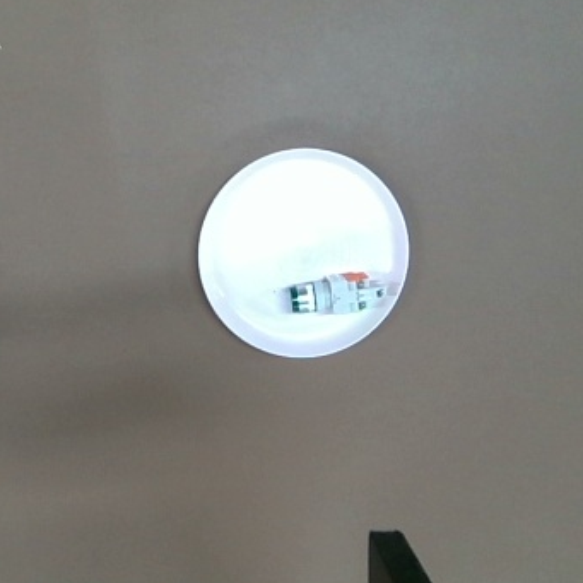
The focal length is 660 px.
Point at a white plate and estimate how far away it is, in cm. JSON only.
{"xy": [257, 243], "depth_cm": 59.3}
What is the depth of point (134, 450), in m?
0.636
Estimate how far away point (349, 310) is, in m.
0.572
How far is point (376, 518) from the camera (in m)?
0.644
